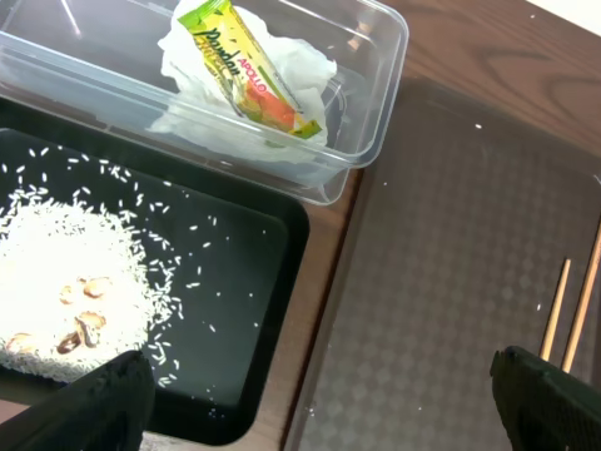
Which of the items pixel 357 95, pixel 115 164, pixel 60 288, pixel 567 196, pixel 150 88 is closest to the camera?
pixel 150 88

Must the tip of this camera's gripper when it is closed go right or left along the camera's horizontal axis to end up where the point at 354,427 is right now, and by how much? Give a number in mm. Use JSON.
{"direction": "right", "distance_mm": 42}

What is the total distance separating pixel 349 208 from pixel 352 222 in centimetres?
1.4

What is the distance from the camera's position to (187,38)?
32.6 centimetres

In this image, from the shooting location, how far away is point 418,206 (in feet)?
1.273

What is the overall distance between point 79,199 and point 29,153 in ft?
0.175

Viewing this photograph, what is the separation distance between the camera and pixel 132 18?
370mm

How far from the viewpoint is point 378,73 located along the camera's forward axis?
32.2 cm

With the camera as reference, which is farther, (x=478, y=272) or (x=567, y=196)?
(x=567, y=196)

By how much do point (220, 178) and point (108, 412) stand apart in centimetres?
27.1

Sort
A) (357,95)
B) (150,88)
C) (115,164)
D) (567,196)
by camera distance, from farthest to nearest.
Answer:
(567,196) → (357,95) → (115,164) → (150,88)

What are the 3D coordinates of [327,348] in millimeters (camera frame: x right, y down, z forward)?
(23, 104, 344)

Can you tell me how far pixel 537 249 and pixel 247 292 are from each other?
0.297 m

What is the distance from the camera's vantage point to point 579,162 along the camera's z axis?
438 millimetres

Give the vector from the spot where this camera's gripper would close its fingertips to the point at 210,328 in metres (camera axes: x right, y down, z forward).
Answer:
(-0.075, 0.049, 0.234)

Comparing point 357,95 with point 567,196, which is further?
point 567,196

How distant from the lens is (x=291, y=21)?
40.3cm

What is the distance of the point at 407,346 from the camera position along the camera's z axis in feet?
1.175

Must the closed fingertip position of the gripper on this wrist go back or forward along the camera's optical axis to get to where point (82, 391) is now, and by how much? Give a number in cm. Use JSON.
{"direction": "back", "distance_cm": 2.0}

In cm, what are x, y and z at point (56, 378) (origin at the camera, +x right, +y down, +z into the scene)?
(-17.6, 11.1, 30.0)

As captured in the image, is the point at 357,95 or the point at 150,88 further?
the point at 357,95

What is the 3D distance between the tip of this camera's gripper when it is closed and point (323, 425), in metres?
0.269

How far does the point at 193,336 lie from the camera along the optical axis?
1.066 feet

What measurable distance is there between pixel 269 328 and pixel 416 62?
309mm

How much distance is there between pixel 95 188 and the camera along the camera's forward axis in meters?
0.332

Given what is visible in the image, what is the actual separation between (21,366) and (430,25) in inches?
19.18

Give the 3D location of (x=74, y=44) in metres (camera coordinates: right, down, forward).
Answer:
(-0.194, -0.155, 0.356)
